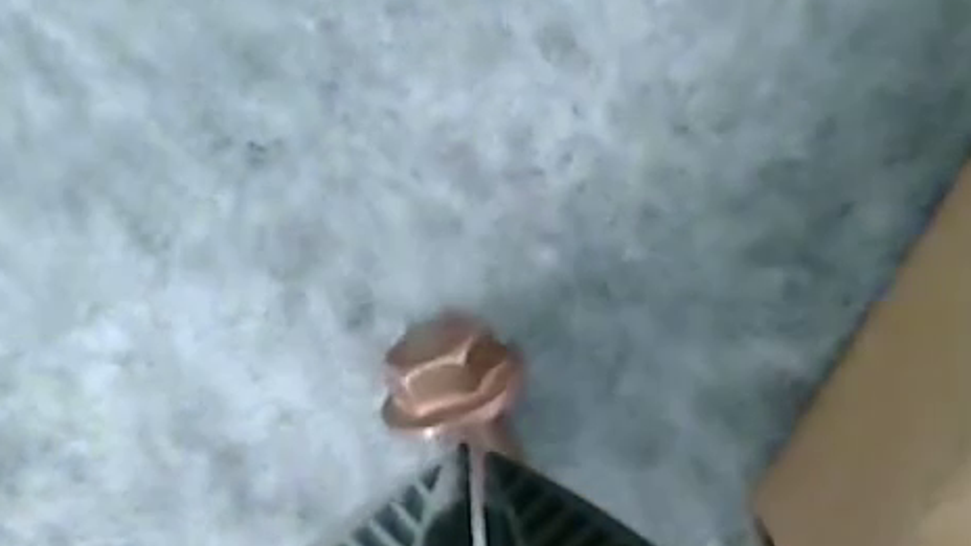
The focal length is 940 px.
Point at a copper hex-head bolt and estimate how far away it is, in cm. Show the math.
Position in the image: (455, 377)
Edge pixels: (389, 379), (520, 386)
Size in the image = sqrt((520 - 389)^2 + (386 - 379)^2) = 131 px
True size: about 1.8 cm
Depth = focal length * true size / size in the image = 940 * 1.8 / 131 = 12.9 cm
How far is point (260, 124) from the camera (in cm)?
13.0
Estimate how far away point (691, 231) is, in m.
0.140
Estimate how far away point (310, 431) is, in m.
0.145
